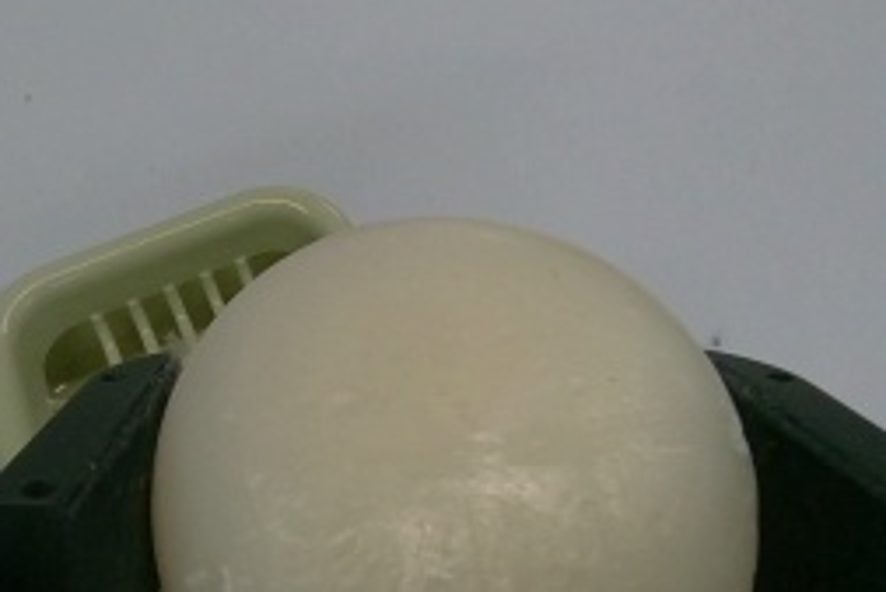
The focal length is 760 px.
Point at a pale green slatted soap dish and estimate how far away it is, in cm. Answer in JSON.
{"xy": [124, 299], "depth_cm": 17.1}
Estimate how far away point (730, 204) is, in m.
0.208
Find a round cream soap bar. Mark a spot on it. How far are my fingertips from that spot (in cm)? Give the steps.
Where the fingertips would meet: at (418, 408), depth ≈ 11.4 cm
Round cream soap bar: at (453, 488), depth ≈ 7.0 cm
Ahead = object depth − fingertip depth = 7.0 − 11.4 = -4.4 cm
Right of the fingertips ≈ -0.1 cm
Down from the fingertips ≈ 0.4 cm
Total distance = √(ahead² + right² + down²) = √((-4.4)² + (-0.1)² + 0.4²) = 4.4 cm
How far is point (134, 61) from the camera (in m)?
0.235
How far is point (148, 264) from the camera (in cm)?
16.8
